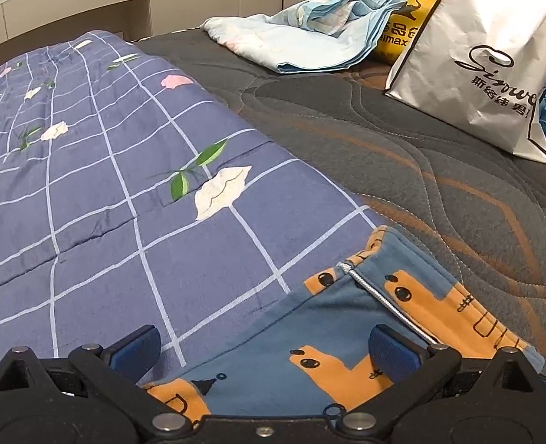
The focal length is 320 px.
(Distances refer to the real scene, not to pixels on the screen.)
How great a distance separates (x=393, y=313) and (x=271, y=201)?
0.361 feet

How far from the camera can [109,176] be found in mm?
259

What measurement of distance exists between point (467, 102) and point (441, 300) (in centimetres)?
41.8

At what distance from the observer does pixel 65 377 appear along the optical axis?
0.239ft

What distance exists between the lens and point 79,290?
0.571 feet

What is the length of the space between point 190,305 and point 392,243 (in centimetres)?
11.3

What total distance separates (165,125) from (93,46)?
0.566 m

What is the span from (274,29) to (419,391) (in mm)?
874

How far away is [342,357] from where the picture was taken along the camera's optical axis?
13.6 centimetres

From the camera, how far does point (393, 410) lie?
0.061m

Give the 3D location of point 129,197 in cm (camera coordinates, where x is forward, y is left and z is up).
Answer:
(24.0, 11.3, 2.1)

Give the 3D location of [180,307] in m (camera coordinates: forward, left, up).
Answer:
(0.170, 0.051, -0.047)

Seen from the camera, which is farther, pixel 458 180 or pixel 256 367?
pixel 458 180

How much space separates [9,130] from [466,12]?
2.300 ft

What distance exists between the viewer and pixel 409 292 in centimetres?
14.6

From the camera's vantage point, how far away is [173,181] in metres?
0.251

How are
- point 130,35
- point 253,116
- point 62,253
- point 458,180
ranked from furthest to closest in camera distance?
point 130,35, point 253,116, point 458,180, point 62,253

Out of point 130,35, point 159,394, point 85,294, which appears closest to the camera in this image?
point 159,394

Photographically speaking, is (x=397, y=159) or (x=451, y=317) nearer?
(x=451, y=317)

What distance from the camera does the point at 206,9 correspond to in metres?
1.384

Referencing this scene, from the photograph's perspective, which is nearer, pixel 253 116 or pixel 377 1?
pixel 253 116

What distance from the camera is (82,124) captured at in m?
0.341

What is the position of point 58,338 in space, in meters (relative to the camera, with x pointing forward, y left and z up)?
(0.146, 0.122, -0.063)
